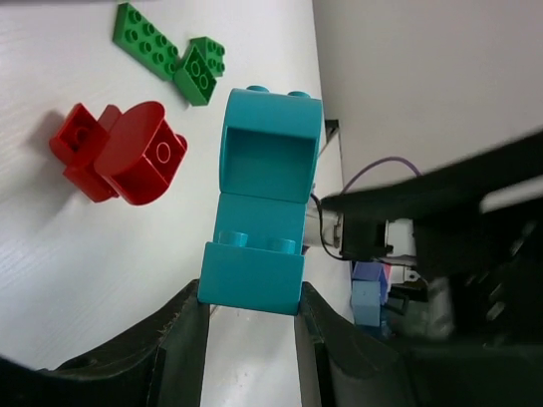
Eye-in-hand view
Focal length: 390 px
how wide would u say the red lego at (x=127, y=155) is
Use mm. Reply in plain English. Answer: Probably around 86 millimeters.
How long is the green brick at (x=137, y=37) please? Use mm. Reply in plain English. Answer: I make the green brick at (x=137, y=37) about 64 millimeters.
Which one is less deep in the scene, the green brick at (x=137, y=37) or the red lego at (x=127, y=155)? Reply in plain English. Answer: The red lego, it seems.
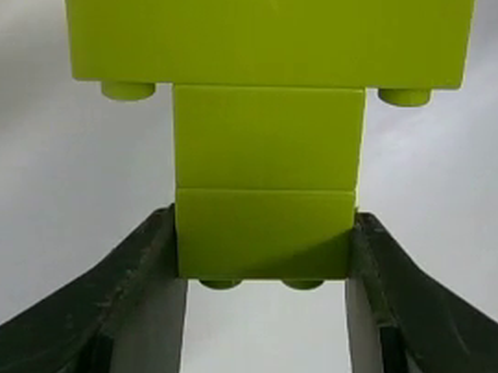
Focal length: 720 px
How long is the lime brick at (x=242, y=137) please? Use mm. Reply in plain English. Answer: I make the lime brick at (x=242, y=137) about 31 millimeters.
